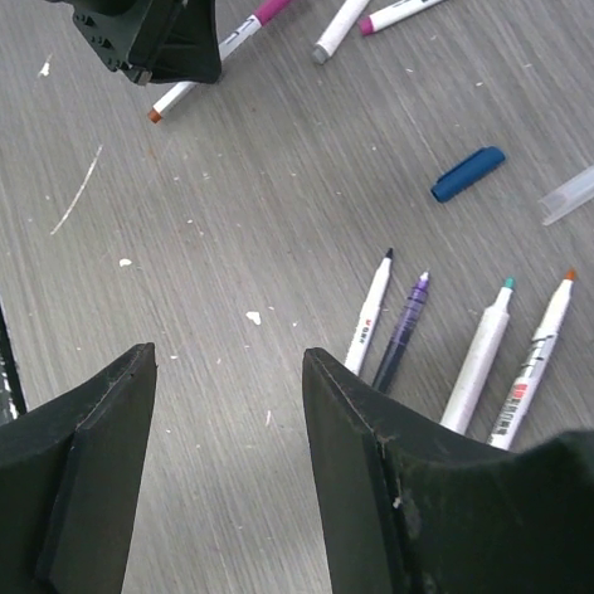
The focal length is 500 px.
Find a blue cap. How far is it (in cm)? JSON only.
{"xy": [486, 159], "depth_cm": 28.0}
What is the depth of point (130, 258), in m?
0.360
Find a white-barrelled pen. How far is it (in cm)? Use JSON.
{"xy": [371, 310], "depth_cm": 29.3}
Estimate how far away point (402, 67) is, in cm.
31.2
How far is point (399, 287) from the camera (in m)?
0.296
